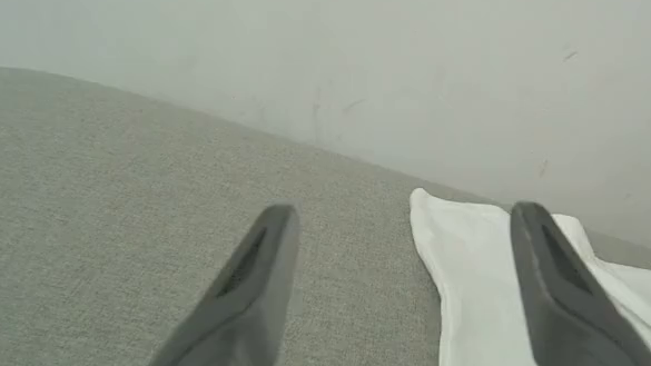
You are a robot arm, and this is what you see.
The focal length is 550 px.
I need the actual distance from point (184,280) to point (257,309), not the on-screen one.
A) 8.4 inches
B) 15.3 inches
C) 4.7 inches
A
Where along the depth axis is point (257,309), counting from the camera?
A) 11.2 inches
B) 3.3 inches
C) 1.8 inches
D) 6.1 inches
B
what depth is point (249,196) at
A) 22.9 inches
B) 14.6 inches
B
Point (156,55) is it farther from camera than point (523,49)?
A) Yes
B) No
A
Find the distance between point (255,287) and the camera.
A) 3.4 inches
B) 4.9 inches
A
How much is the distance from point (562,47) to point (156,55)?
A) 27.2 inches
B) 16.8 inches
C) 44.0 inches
B
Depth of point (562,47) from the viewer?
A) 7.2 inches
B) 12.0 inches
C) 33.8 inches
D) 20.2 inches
D
